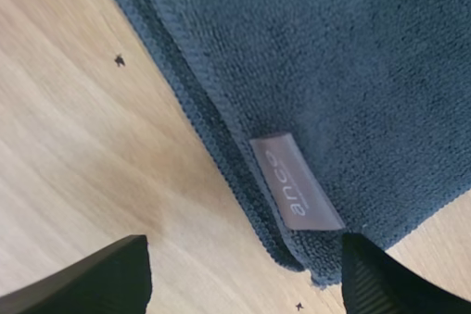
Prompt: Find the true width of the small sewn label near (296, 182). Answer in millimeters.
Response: around 17mm

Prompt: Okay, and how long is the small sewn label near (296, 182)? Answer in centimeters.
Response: around 4.1cm

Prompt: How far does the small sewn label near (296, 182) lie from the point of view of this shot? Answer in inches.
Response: around 5.1in

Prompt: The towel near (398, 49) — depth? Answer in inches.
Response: around 5.2in

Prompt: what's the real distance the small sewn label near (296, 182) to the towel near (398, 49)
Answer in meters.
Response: around 0.062m

